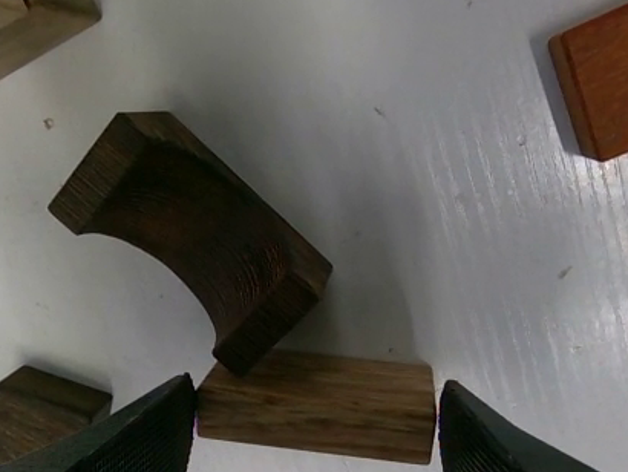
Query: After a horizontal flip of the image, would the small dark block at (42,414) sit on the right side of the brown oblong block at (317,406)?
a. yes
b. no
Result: a
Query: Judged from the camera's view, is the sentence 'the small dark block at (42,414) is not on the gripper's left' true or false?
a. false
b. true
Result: a
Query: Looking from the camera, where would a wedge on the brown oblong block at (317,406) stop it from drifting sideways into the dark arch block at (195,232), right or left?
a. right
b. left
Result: b
